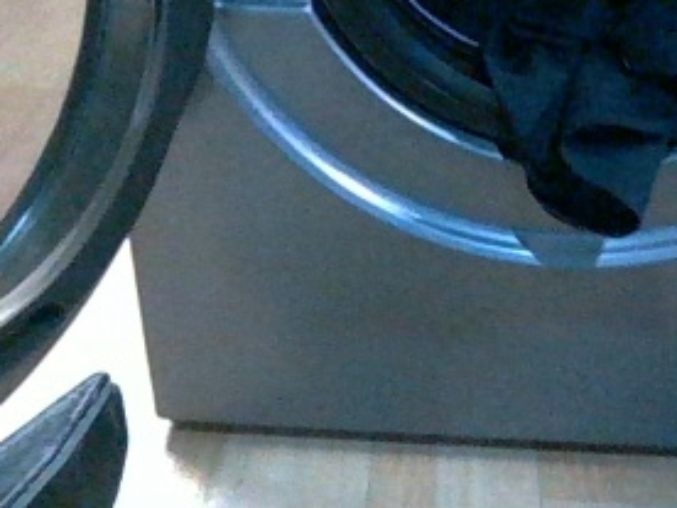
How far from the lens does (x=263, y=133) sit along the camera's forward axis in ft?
2.182

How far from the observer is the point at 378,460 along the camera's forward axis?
32.21 inches

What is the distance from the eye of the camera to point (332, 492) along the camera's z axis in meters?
0.793

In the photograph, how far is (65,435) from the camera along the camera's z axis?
90 mm

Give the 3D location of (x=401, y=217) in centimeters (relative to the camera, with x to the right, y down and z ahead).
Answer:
(4.5, -2.6, 69.4)

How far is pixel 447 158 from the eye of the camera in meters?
0.667

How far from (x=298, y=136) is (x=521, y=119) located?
15.4cm

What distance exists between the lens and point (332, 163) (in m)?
0.676

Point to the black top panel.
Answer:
(445,342)

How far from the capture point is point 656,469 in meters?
0.806

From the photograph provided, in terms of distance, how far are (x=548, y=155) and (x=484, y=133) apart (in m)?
0.077

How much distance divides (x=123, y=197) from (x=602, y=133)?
0.281 metres

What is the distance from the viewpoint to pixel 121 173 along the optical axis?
0.544m

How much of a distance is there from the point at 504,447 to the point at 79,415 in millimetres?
768

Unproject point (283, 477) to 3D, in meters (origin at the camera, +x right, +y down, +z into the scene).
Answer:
(-0.043, 0.181, 0.804)
